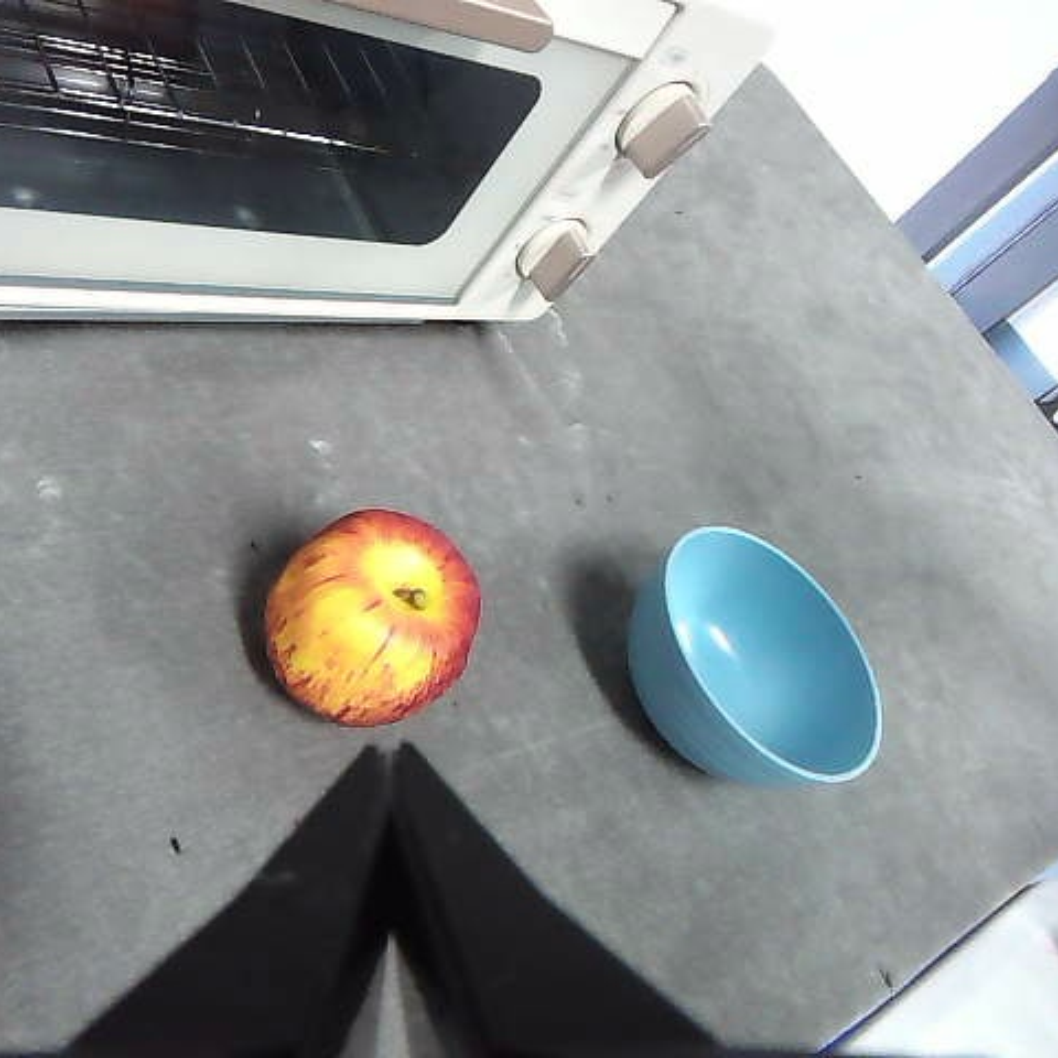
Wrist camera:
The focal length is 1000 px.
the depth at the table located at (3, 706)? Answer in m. That's 0.316 meters.
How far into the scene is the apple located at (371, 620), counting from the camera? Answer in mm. Somewhere near 331 millimeters.
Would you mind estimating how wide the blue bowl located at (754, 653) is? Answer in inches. Just about 4.4 inches.
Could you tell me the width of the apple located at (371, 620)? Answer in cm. 7.9 centimeters
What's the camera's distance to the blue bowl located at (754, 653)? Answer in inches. I'd estimate 19.3 inches.
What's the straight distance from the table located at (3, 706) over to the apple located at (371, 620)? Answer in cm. approx 11.9 centimeters
